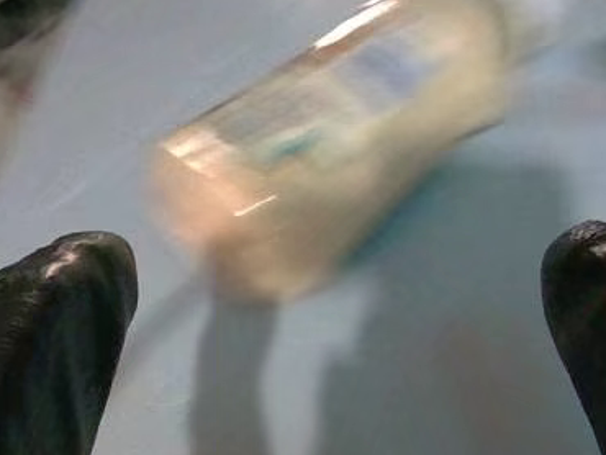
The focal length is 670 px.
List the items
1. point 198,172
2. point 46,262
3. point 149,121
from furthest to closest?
point 149,121, point 198,172, point 46,262

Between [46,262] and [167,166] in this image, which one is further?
[167,166]

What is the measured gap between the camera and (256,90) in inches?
7.17

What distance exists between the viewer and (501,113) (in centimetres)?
23.4

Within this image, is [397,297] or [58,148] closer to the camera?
[397,297]

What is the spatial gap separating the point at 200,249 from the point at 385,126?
0.059 meters

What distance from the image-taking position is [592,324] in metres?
0.087

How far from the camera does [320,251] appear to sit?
0.580 feet

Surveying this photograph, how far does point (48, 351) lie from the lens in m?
0.073

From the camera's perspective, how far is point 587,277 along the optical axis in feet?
0.295

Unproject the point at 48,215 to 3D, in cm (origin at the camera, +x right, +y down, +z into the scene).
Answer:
(-10.2, -0.5, 26.3)

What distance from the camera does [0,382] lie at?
6.4cm

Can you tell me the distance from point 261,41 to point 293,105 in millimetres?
159

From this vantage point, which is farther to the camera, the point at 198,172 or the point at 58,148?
the point at 58,148

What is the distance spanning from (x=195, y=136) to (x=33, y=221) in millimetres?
123

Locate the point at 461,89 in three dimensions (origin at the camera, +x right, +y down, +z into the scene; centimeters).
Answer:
(4.7, -4.1, 19.5)

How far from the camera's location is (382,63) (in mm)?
185

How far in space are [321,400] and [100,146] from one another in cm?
17.1

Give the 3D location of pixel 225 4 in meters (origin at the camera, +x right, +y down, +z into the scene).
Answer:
(-0.043, -0.123, 0.363)

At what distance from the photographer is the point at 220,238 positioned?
0.541 ft

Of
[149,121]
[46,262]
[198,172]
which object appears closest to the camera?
[46,262]

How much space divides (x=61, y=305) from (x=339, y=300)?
123 mm
